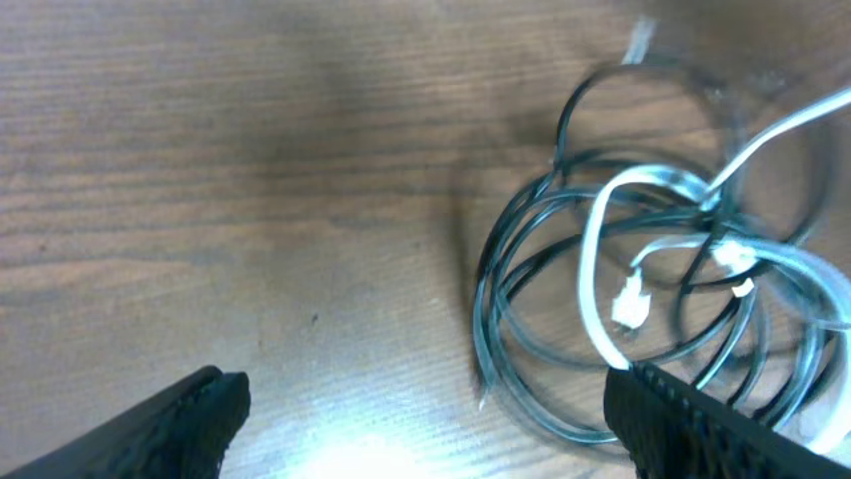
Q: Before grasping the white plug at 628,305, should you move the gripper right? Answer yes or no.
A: Yes.
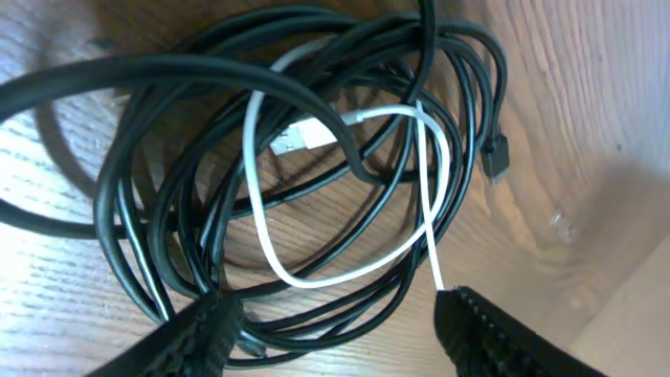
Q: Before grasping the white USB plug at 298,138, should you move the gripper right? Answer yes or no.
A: No.
